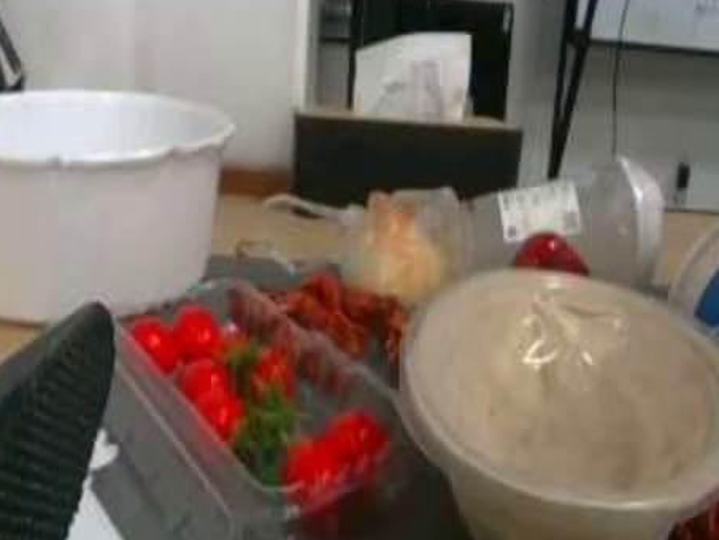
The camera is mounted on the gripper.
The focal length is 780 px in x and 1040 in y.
(1) Guess how far the white tub seen at (62, 192) is from the lens. A rough figure will do. Don't use digits.
Solution: forty-seven centimetres
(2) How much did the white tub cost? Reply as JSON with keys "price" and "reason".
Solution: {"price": null, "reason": "The photo doesn't show what the tub cost."}
(3) What's the depth to point (640, 362)? A rough figure will do. Don't use digits.
Solution: thirty-eight centimetres
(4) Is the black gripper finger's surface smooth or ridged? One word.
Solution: Ridged
(5) What distance is point (391, 404) from the camera at? A rough figure will do. Don't use digits.
Solution: thirty-seven centimetres
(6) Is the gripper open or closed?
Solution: I can't tell for sure, as only one dark finger is visible at the left edge.
(7) Can you tell if point (396, 91) is closer to the camera than the lidded translucent bowl seen at (572, 431)? Yes or no?
Solution: no
